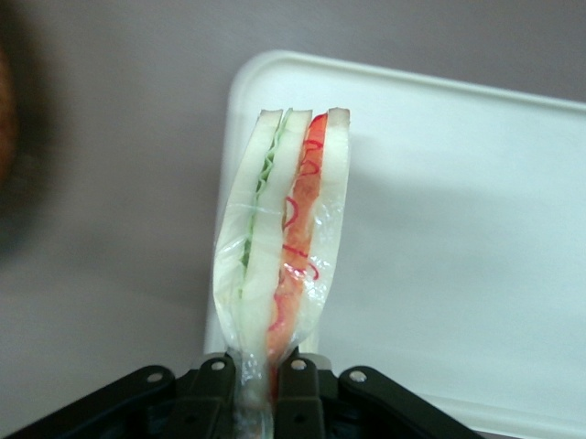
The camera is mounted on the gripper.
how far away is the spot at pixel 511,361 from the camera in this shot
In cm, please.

28.8 centimetres

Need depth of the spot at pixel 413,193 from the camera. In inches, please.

9.9 inches

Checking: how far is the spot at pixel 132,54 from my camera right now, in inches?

9.3 inches

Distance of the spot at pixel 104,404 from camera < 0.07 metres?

No

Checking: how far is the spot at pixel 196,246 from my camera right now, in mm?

275 millimetres

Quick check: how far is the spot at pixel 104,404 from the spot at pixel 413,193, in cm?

21.7 centimetres

